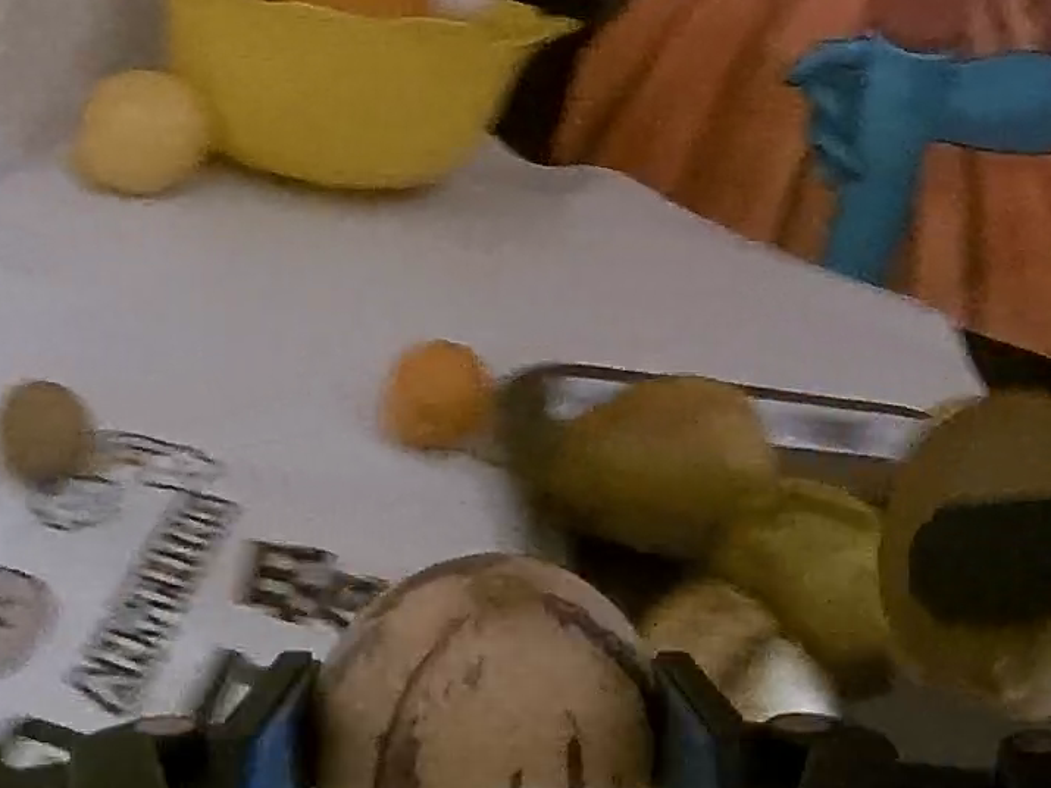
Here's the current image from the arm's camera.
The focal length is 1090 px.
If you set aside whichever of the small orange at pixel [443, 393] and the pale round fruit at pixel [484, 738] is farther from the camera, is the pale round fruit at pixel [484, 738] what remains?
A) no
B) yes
B)
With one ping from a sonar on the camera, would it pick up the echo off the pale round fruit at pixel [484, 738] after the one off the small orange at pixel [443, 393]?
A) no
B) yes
A)
